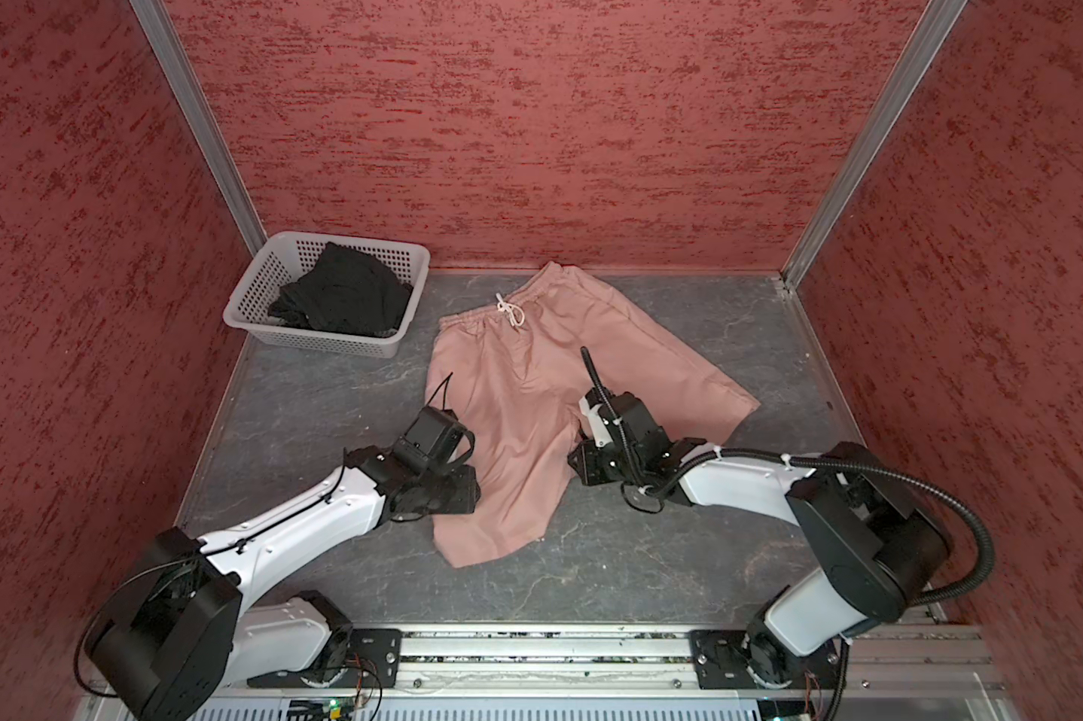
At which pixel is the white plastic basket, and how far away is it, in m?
(251, 303), 1.081 m
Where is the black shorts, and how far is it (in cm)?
(330, 295), 108.0 cm
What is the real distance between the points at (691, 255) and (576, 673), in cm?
86.5
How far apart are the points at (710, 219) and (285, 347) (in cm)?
91.5
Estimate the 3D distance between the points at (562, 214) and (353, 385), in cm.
54.5
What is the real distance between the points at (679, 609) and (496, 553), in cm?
28.1
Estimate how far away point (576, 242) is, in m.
1.199
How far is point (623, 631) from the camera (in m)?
0.785
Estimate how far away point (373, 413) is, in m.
1.009
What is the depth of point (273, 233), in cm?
116.6
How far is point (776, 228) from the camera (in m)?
1.176
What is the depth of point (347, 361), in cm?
107.7
